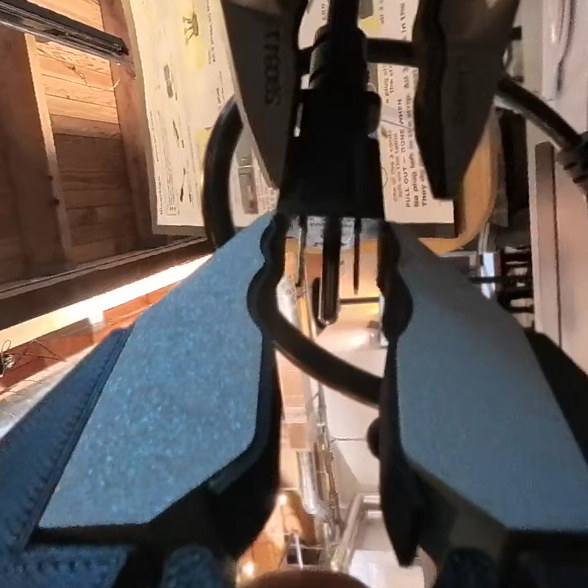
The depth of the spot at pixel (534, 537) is 62 mm.
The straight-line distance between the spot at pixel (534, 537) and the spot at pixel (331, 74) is 109 mm.
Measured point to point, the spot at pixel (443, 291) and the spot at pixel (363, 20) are 303 mm apart.
